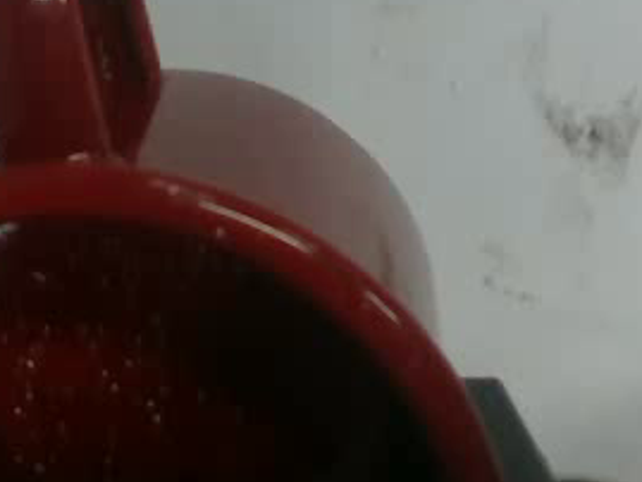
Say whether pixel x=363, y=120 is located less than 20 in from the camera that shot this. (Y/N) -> Y
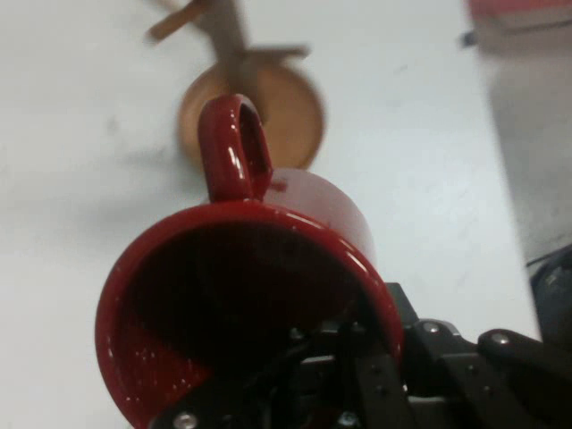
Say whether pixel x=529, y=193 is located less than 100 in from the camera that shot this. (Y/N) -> Y
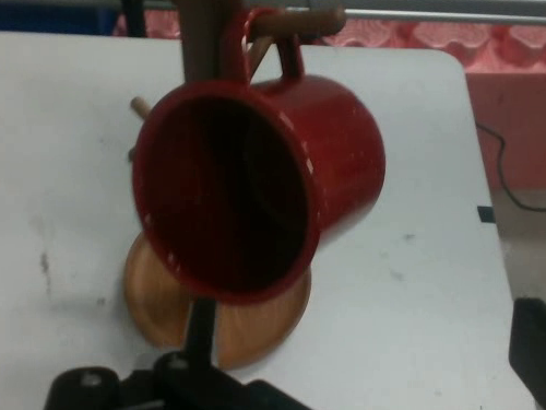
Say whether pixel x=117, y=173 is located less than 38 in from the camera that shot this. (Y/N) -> Y
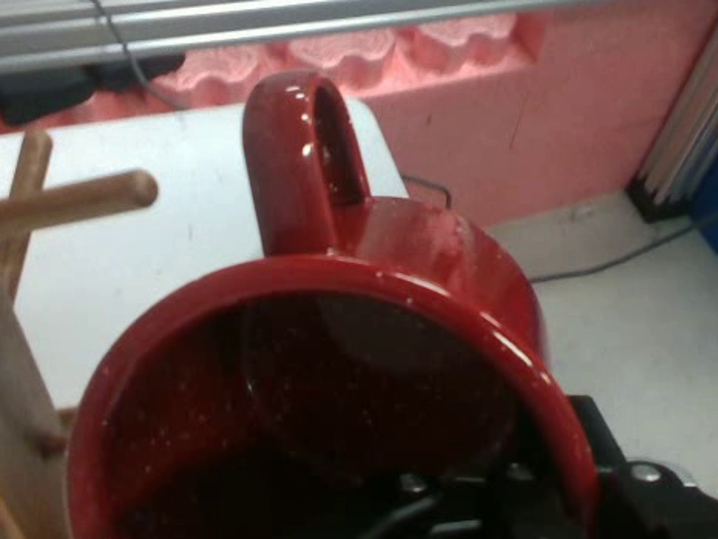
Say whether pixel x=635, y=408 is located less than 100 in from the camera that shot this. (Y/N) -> Y
